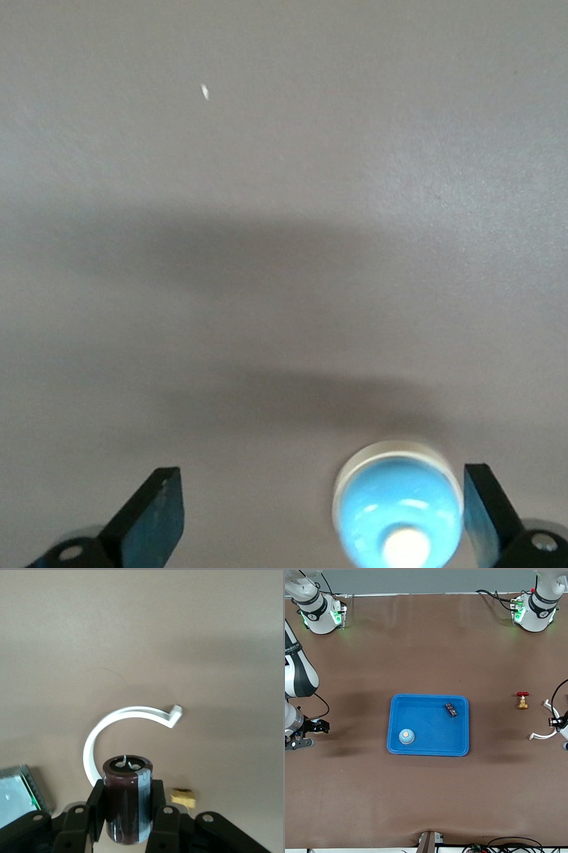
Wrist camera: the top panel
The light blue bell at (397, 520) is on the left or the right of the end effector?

right

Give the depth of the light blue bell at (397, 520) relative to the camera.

8.3 in

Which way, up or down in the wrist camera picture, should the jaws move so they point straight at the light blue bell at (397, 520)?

down

